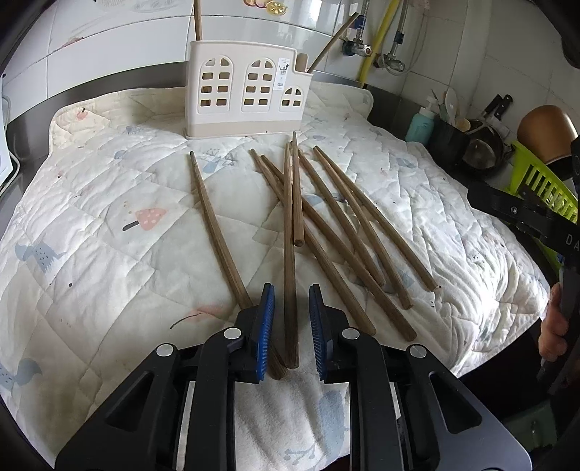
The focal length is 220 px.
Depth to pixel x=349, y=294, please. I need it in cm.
13 centimeters.
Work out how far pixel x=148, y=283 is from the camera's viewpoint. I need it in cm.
11 centimeters.
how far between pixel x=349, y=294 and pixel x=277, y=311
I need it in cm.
5 centimeters.
